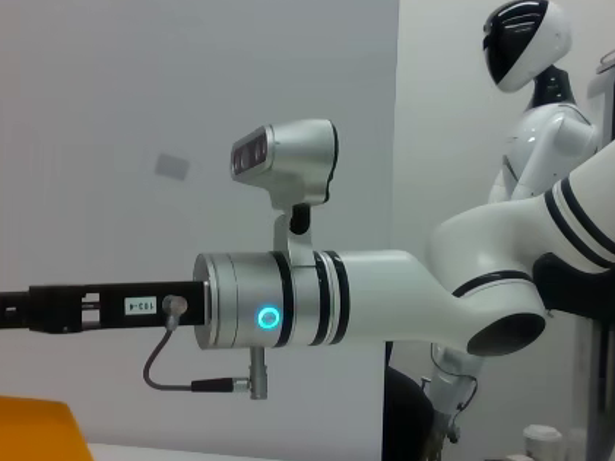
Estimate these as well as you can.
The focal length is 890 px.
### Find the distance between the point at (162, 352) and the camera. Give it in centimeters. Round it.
It's roughly 83 centimeters from the lens.

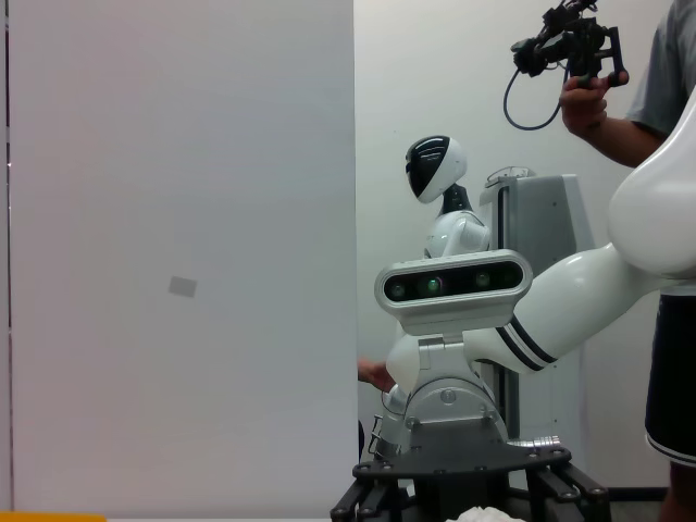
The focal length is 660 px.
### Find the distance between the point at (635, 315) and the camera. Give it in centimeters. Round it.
It's roughly 295 centimeters from the lens.

